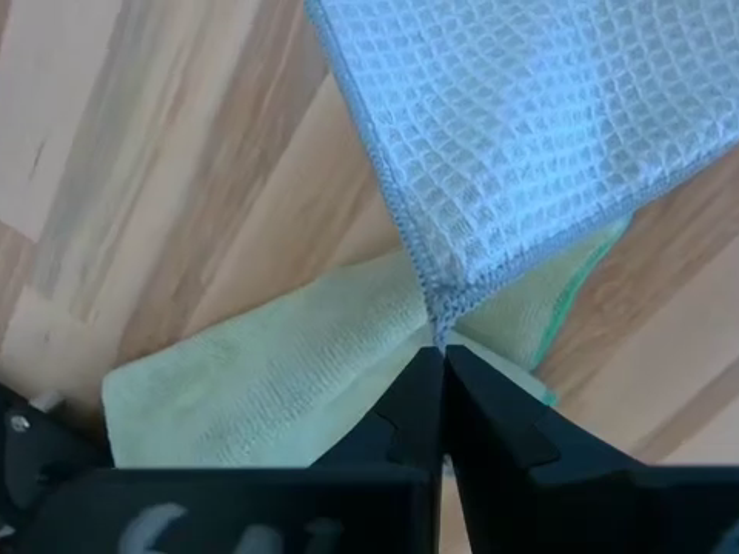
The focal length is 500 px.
which is nearer, the surface at [716, 456] or the surface at [94, 343]
A: the surface at [94, 343]
B: the surface at [716, 456]
B
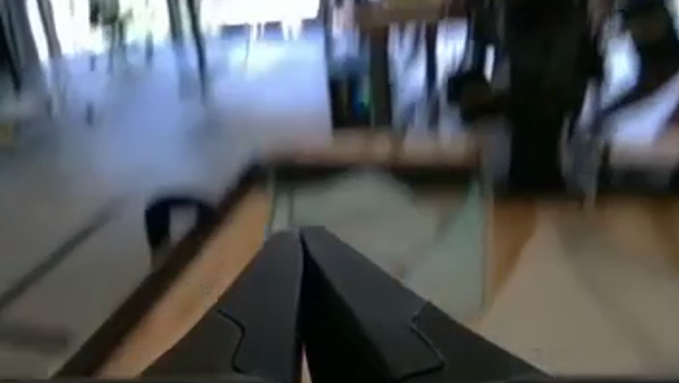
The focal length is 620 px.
which is nearer, the surface at [125, 153] or the surface at [102, 260]
A: the surface at [102, 260]
B: the surface at [125, 153]
A
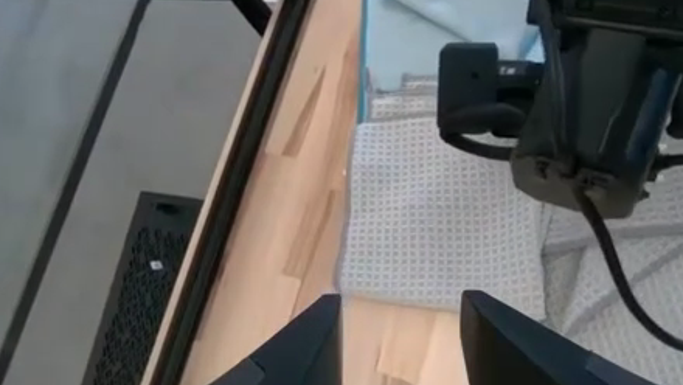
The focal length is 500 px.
which is nearer, the surface at [309, 191] or the surface at [225, 134]
A: the surface at [309, 191]
B: the surface at [225, 134]
A
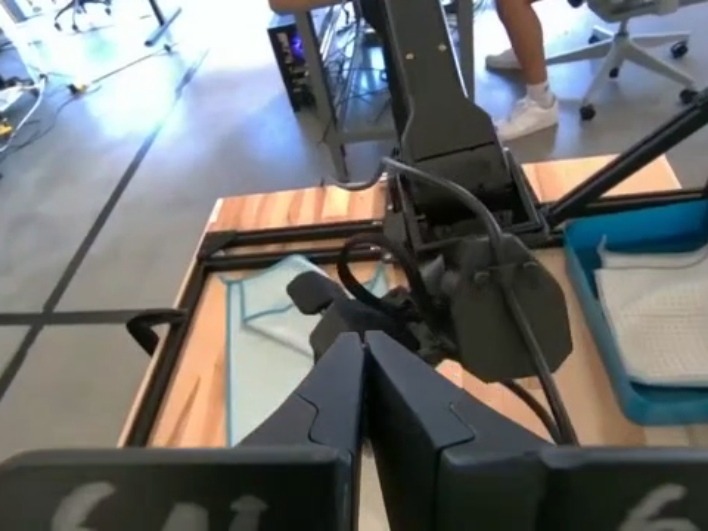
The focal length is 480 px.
which is nearer, the surface at [134, 70] or the surface at [403, 434]
A: the surface at [403, 434]
B: the surface at [134, 70]
A
